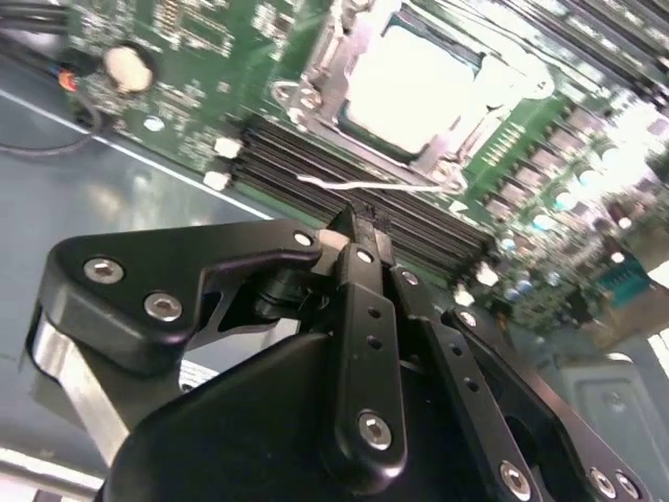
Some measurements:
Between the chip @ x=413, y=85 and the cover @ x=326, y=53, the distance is 1.5 in.
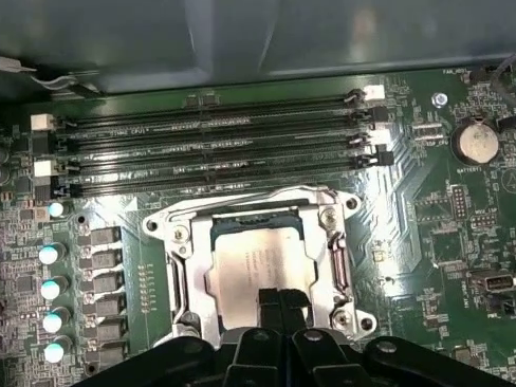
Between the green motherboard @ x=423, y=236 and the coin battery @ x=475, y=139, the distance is 2.1 in.
